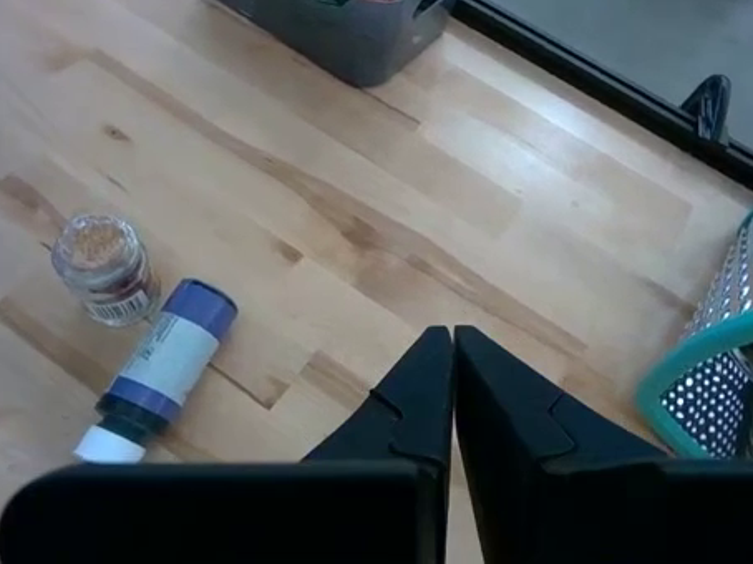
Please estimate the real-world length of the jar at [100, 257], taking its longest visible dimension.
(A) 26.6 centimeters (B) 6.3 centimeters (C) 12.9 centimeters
(B) 6.3 centimeters

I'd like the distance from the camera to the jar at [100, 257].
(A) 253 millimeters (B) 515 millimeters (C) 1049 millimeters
(A) 253 millimeters

